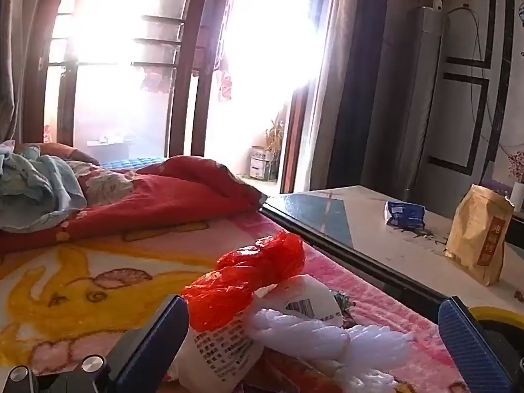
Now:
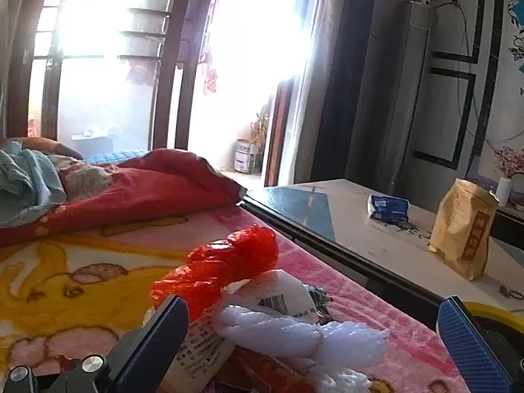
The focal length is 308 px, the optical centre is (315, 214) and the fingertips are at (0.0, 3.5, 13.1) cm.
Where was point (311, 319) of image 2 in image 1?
[337, 323]
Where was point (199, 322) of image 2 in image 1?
[229, 326]
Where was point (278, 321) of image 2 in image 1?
[308, 324]
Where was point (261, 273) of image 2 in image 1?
[288, 278]
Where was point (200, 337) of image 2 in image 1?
[230, 341]
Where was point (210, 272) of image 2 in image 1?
[241, 277]
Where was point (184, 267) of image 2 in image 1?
[215, 273]
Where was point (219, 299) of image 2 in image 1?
[250, 303]
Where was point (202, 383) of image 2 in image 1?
[231, 386]
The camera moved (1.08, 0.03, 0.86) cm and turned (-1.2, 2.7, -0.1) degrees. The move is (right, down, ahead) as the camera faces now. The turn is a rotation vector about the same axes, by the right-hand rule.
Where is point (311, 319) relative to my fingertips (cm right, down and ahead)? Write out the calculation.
In image 1: (337, 323)
Lens distortion: too large to triangulate
Estimated depth ≈ 26.8 cm
Right of the camera ≈ -0.4 cm
Down from the camera ≈ 9.5 cm
Offset = (right, down, depth) - fingertips = (-0.4, 9.5, 26.8) - (0.0, 3.5, 13.1) = (-0.4, 6.0, 13.7) cm
Between the fingers? no
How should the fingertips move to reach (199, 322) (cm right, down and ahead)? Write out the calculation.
In image 1: (229, 326)
Lens distortion: too large to triangulate
Estimated depth ≈ 19.4 cm
Right of the camera ≈ -8.1 cm
Down from the camera ≈ 7.5 cm
Offset = (right, down, depth) - fingertips = (-8.1, 7.5, 19.4) - (0.0, 3.5, 13.1) = (-8.1, 4.0, 6.3) cm
Between the fingers? no
